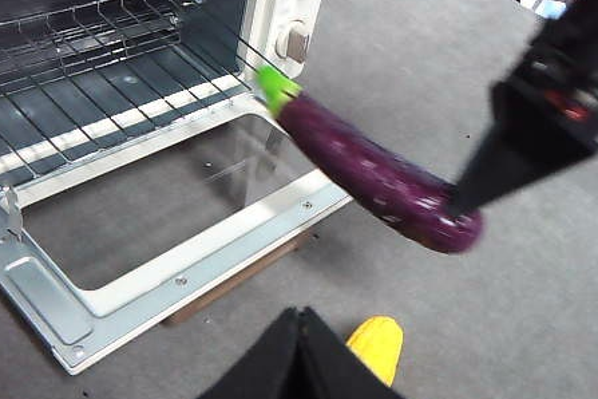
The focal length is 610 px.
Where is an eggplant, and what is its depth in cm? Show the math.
Location: (392, 188)
Edge pixels: (266, 103), (474, 241)
Size in pixels = √((474 - 266)² + (241 - 103)²) = 250 px
True size ≈ 16.2 cm
Depth = focal length × true size / size in pixels = 610 × 16.2 / 250 = 39.5 cm
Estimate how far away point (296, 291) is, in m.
0.46
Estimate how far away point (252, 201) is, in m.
0.52
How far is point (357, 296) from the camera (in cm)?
47.2
